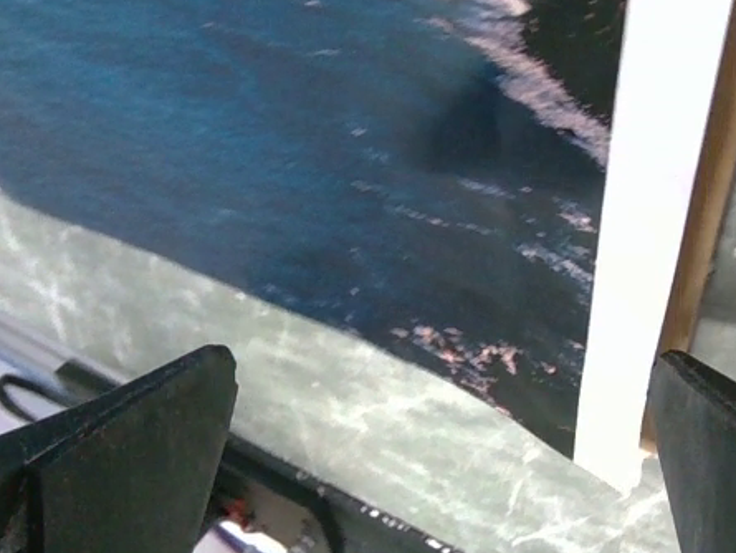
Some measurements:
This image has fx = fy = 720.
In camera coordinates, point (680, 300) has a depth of 147 millimeters.
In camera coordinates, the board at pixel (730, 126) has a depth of 116 millimeters.
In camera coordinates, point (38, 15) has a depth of 223 millimeters.
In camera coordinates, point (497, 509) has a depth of 262 millimeters.
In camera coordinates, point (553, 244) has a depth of 155 millimeters.
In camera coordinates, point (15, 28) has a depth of 236 millimeters.
